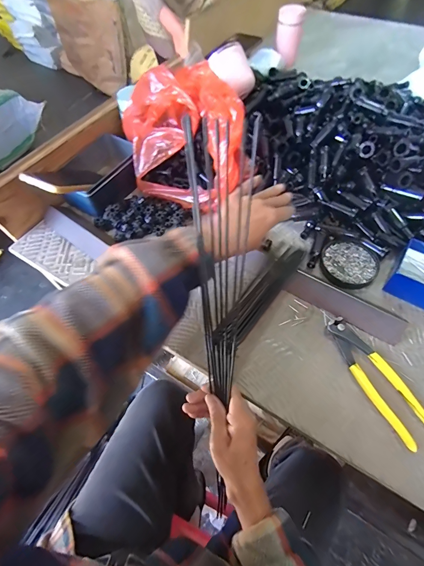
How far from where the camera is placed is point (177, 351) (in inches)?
15.83

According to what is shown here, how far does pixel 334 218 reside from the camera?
528mm

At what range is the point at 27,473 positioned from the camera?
23.2 centimetres

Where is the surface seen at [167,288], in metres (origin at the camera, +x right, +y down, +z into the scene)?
(-0.046, 0.006, 0.311)

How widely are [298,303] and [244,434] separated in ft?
0.65

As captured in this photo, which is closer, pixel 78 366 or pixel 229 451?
pixel 78 366

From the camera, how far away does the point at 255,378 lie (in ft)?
1.24

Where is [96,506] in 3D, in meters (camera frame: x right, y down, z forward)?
(-0.186, 0.362, 0.478)

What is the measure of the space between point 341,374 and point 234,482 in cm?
18.1

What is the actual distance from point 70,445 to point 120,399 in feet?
0.19

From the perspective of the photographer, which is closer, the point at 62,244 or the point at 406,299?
the point at 406,299

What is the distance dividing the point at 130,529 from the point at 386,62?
1256mm

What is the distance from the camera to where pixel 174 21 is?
1.18 metres

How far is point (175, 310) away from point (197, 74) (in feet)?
1.49

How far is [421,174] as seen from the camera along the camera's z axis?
48.4cm

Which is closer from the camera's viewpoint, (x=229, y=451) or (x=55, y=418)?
(x=55, y=418)

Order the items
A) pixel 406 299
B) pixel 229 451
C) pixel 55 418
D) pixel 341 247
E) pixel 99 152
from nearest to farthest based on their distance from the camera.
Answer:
pixel 55 418 < pixel 229 451 < pixel 406 299 < pixel 341 247 < pixel 99 152

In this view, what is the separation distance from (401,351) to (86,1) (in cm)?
275.8

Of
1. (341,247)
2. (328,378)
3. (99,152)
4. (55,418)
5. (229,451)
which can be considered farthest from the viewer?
(99,152)

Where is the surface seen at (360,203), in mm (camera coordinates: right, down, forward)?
(250, -134, 503)

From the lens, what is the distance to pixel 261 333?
41.3cm

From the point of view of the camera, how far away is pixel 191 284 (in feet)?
1.10

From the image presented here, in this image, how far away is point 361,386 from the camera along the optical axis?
365 millimetres
